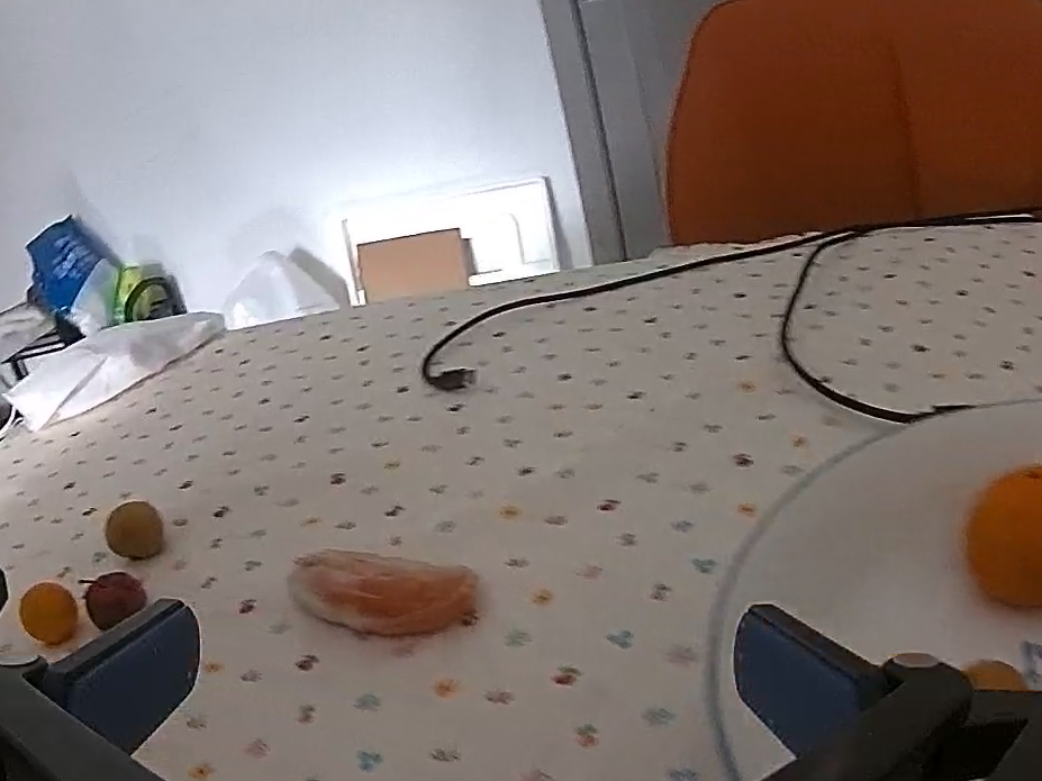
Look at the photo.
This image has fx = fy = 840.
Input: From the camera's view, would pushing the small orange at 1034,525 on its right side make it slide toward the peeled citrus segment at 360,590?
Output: yes
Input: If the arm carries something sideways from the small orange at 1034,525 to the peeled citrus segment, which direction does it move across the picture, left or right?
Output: left
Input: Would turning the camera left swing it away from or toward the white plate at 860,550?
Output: away from
